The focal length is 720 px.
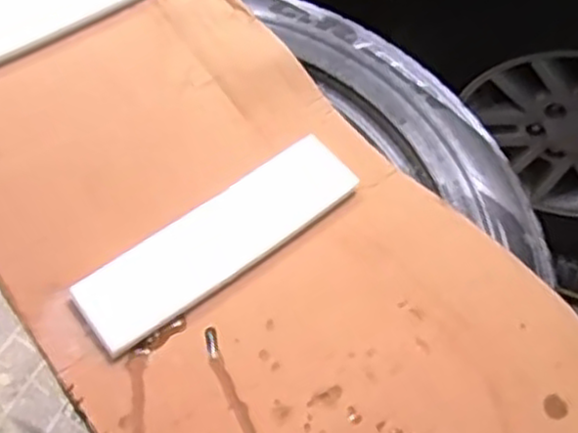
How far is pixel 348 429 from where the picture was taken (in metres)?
0.605

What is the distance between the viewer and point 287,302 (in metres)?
0.668

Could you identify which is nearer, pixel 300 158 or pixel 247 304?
pixel 247 304

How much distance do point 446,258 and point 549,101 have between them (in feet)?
3.068

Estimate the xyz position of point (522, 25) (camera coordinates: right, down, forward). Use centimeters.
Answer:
(42.1, -35.2, 137.4)

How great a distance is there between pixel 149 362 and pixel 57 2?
1.267 ft

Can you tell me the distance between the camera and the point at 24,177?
2.175 ft

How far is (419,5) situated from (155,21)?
74.9 cm

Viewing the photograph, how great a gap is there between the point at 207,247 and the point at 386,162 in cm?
21.6

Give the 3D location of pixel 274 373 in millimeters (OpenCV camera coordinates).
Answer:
(-15, 129, 627)

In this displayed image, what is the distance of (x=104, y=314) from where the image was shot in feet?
2.006

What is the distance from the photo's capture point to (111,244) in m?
0.657

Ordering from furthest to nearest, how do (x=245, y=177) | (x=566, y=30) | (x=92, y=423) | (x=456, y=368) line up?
(x=566, y=30) → (x=245, y=177) → (x=456, y=368) → (x=92, y=423)

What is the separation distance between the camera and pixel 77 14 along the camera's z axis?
727mm

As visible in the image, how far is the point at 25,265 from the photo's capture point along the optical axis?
63.2cm

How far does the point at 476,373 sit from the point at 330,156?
0.784ft

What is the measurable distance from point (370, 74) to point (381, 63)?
20mm

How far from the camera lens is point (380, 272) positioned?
69.2 cm

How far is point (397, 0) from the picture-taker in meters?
1.387

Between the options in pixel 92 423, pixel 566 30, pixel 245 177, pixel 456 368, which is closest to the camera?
pixel 92 423

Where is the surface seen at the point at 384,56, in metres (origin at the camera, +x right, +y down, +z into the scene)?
(0.104, -0.179, 0.815)

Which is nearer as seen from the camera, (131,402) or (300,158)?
(131,402)

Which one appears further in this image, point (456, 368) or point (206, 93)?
point (206, 93)
